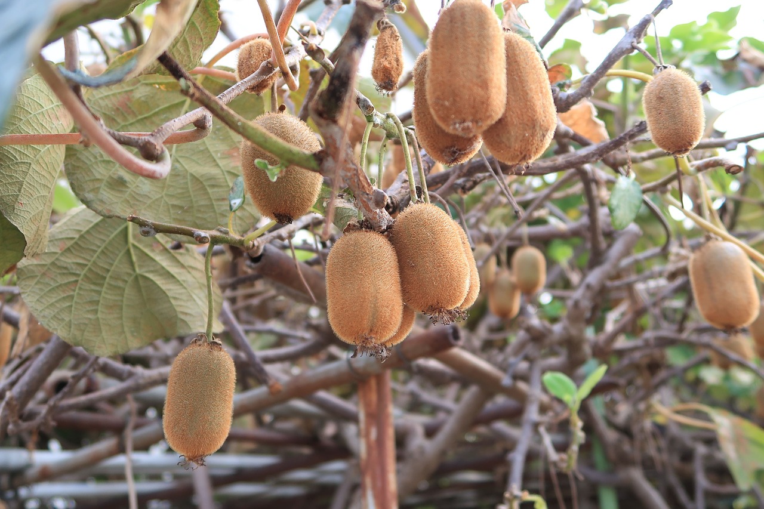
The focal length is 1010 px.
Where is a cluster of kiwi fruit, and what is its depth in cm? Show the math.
Pixel: (400, 277)
Opposite edges: (329, 318), (467, 239)
Apparent span = sqrt((467 - 329)**2 + (318 - 239)**2) = 159 px
Physical span ~ 8.3 cm
Depth = focal length * physical span / apparent span = 1010 * 8.3 / 159 = 52.7 cm
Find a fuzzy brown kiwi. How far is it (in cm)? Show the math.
Pixel: (523, 107)
Opposite edges: (520, 163), (527, 41)
Apparent span = sqrt((527 - 520)**2 + (163 - 41)**2) = 122 px
Physical span ~ 6.2 cm
Depth = focal length * physical span / apparent span = 1010 * 6.2 / 122 = 51.3 cm
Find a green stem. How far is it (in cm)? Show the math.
Pixel: (209, 288)
Opposite edges: (209, 341), (210, 241)
Apparent span = sqrt((210 - 209)**2 + (341 - 241)**2) = 100 px
Physical span ~ 5.9 cm
Depth = focal length * physical span / apparent span = 1010 * 5.9 / 100 = 59.6 cm
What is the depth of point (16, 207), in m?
0.606
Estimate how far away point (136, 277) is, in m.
0.711
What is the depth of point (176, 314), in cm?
70.6
